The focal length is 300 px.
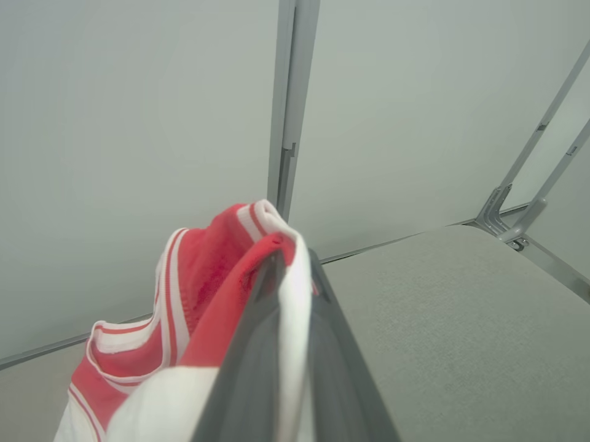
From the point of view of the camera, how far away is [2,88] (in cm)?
30.6

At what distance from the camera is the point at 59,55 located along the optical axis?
313mm

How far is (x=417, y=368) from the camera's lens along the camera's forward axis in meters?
0.368

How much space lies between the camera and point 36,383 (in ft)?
1.128

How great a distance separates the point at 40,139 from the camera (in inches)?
13.71

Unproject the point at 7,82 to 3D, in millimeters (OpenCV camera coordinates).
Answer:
(-297, -144, 305)

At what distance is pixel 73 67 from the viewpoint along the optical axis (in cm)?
32.5

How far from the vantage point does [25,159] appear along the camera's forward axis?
352mm

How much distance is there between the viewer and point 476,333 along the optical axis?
0.409 m

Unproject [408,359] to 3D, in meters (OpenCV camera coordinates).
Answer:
(0.144, 0.176, 0.372)

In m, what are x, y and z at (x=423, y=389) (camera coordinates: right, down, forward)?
(0.159, 0.208, 0.358)

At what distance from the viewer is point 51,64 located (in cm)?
31.4

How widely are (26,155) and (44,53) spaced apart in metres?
0.121
